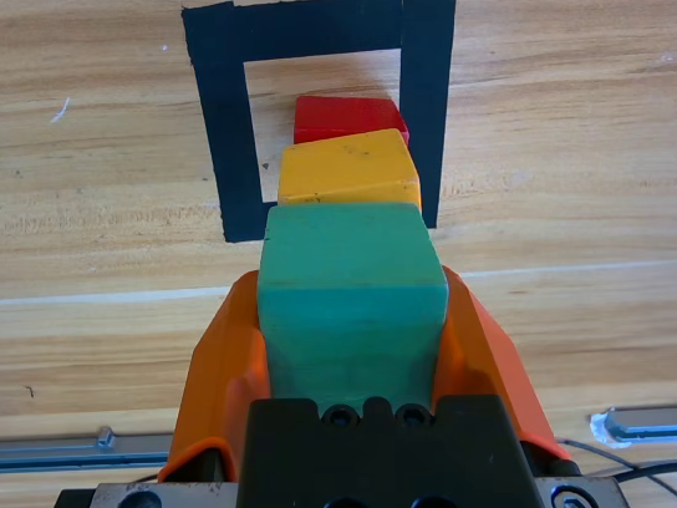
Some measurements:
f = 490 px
depth at the surface at (273, 478) - 0.065 m
farther item, the surface at (615, 112) vs the surface at (275, 381) - the surface at (615, 112)
distance between the surface at (273, 478) and the surface at (544, 79) - 0.194 m
closer to camera (the surface at (502, 451) vs the surface at (617, 138)) - the surface at (502, 451)
point-to-point distance the surface at (125, 177)–the surface at (615, 112) - 0.215 m
the surface at (275, 381) → the surface at (502, 451) length - 0.060 m
